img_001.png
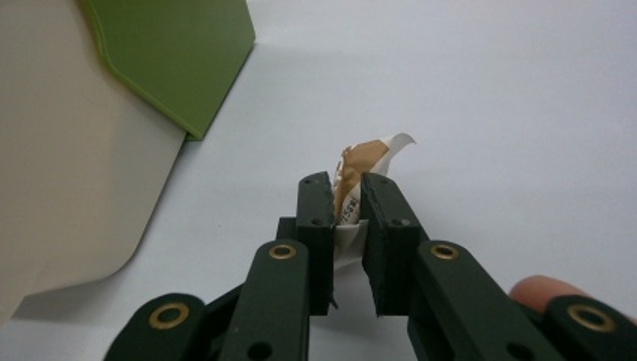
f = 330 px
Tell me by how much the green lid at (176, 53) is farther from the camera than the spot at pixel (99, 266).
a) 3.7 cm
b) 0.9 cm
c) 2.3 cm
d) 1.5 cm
a
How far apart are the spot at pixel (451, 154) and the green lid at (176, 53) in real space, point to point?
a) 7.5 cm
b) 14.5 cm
b
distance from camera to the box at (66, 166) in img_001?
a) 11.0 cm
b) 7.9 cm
a
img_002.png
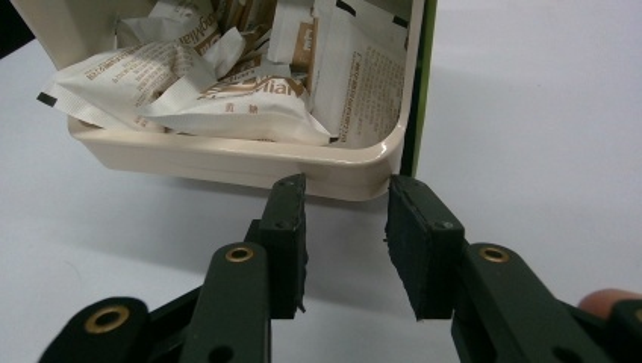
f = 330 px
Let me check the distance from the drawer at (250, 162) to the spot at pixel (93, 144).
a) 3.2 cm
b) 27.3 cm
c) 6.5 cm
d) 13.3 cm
c
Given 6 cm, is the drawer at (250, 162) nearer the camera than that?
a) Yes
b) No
b
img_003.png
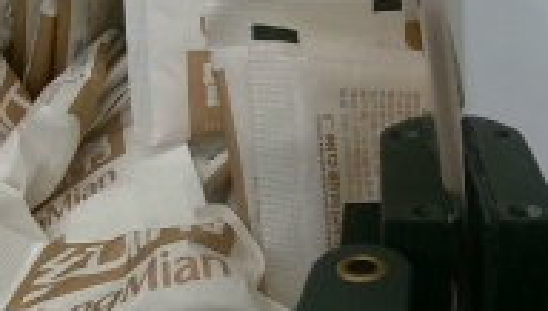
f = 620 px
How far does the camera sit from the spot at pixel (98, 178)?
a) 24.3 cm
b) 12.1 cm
b
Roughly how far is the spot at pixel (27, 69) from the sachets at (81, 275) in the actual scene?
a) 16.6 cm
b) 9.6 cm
b
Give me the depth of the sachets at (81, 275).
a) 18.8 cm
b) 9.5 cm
b
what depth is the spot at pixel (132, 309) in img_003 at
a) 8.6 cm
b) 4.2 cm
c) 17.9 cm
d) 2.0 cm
a
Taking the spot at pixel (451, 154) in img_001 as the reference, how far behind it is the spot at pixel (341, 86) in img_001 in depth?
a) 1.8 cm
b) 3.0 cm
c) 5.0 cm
c
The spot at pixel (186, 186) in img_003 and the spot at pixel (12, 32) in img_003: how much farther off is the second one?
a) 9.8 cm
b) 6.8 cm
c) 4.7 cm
b
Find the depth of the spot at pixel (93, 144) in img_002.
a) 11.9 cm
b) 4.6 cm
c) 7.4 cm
a
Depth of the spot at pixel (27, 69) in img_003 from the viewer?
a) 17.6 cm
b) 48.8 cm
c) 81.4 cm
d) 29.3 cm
a
